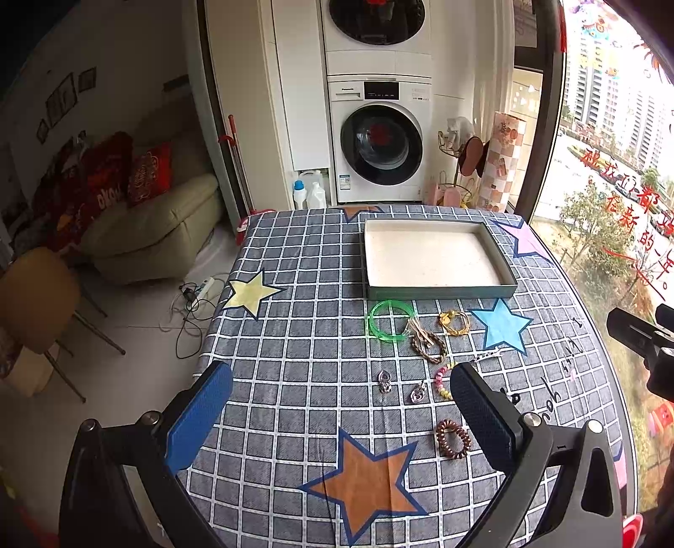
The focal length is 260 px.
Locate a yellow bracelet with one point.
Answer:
(454, 323)

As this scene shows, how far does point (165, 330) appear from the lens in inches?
43.36

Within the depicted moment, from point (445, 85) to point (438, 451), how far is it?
5.776 ft

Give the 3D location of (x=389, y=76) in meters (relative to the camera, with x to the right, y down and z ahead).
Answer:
(0.268, -1.153, 1.048)

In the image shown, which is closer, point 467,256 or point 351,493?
point 351,493

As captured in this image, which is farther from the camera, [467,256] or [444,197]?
[444,197]

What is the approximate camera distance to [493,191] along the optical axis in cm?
107.6

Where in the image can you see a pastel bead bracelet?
(439, 382)

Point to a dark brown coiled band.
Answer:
(453, 439)

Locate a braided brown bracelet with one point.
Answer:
(428, 342)

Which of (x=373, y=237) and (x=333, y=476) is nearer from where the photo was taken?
(x=333, y=476)

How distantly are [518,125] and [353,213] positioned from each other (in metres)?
0.95

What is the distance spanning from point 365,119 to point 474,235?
1034 mm

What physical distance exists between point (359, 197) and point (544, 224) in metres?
1.23

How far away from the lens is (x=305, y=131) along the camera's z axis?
1.34 meters

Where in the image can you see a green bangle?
[390,321]

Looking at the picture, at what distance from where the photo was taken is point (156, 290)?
129.0 centimetres

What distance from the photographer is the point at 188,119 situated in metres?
1.09

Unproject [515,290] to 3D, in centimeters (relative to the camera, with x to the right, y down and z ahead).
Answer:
(33.4, 0.4, 41.3)

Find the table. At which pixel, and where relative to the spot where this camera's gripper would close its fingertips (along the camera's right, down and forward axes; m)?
(295, 337), offset (-0.071, 0.045, 0.279)

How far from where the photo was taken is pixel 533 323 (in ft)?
1.26

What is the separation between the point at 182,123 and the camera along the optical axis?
3.622 feet

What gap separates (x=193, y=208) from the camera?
1.06 meters
